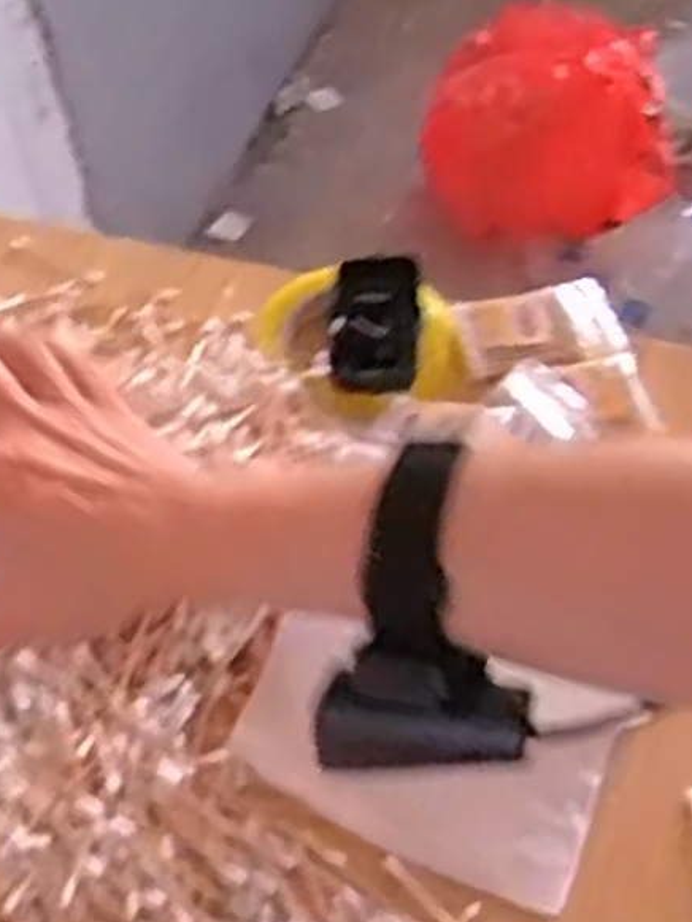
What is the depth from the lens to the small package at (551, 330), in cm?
75.3
